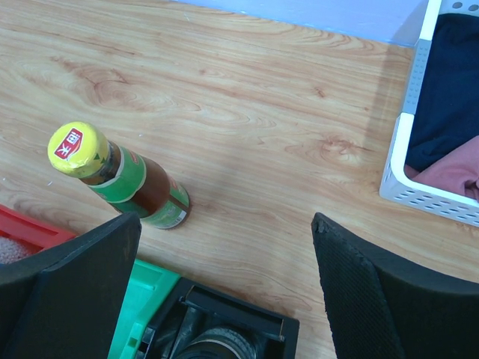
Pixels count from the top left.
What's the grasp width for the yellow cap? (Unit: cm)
approximately 3.4 centimetres
